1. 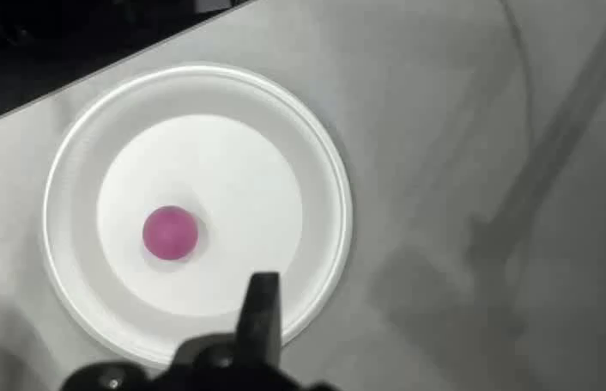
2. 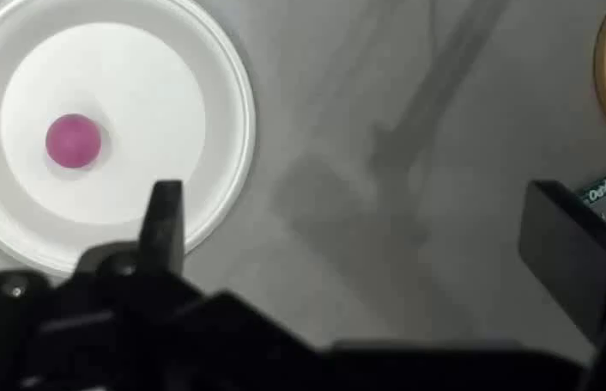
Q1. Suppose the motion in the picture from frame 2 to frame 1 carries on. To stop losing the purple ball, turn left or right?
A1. right

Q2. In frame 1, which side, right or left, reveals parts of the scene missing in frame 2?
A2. left

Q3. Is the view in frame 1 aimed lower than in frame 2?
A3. no

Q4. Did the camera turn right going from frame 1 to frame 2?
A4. yes

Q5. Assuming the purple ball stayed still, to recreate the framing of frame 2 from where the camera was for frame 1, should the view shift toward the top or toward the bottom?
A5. toward the bottom

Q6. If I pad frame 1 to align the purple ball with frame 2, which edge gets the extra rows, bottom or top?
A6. bottom

